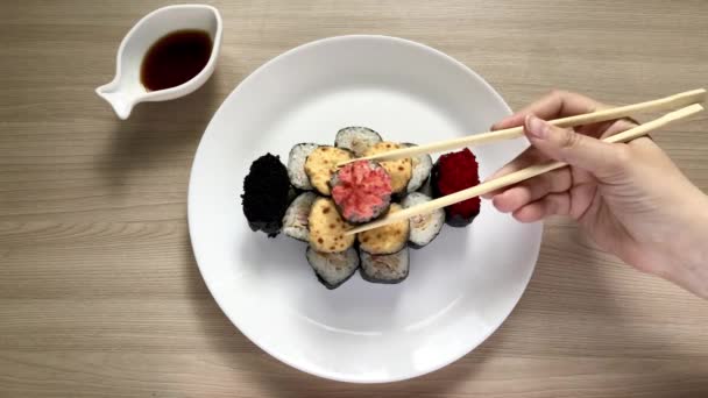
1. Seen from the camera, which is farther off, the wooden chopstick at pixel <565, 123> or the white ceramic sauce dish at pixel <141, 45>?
the white ceramic sauce dish
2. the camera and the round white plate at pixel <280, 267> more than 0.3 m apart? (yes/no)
yes
